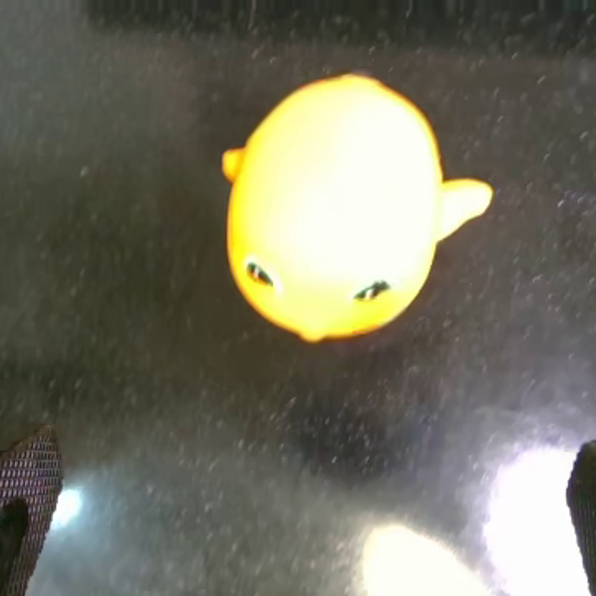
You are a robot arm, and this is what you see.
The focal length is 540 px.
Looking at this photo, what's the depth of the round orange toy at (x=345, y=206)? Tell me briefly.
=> Around 12.8cm.
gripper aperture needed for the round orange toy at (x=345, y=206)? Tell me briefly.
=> Maybe 6.6cm.
